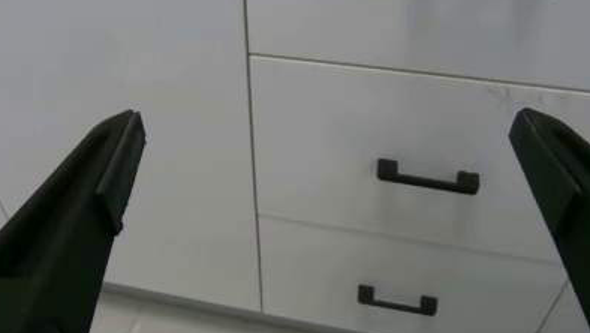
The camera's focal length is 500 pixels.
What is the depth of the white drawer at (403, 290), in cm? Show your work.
True size ≈ 36.0 cm
Opposite edges: (262, 267), (546, 314)
Apparent size = √((546 − 262)² + (314 − 267)²) = 288 px
Distance = focal length × true size ÷ apparent size = 500 × 36.0 ÷ 288 = 62.5 cm
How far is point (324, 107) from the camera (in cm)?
48.5
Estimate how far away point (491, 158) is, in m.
0.485
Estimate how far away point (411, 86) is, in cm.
45.4
